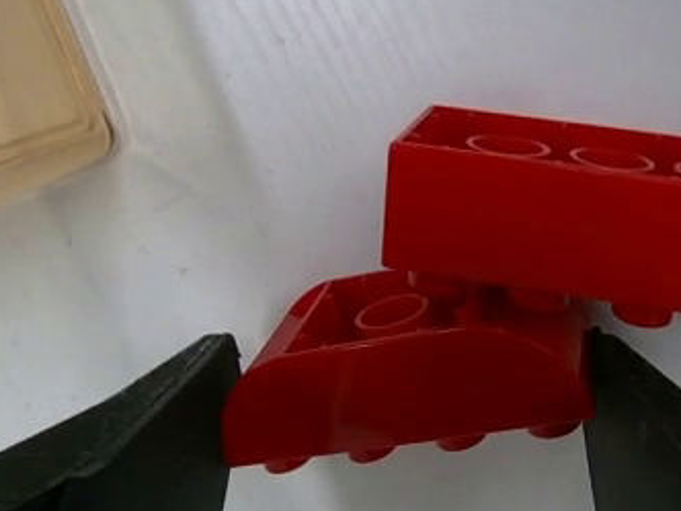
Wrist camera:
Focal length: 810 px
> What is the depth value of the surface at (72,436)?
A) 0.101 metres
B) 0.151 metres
A)
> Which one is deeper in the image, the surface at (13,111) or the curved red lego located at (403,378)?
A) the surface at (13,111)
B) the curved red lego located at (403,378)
A)
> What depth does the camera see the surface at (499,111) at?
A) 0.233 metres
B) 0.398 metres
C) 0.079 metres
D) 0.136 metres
D)
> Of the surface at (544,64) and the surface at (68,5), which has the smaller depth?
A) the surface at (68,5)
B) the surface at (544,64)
B)
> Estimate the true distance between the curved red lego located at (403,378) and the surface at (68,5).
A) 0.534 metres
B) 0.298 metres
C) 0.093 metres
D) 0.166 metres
C)
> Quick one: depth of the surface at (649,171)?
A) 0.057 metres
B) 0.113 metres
B)
